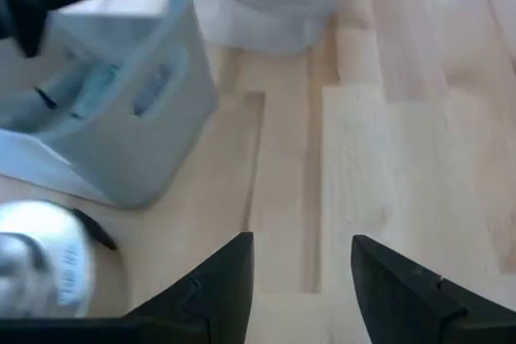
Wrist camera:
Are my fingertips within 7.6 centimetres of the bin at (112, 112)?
no
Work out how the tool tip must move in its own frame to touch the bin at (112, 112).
left 8.9 centimetres, up 3.4 centimetres, forward 7.4 centimetres
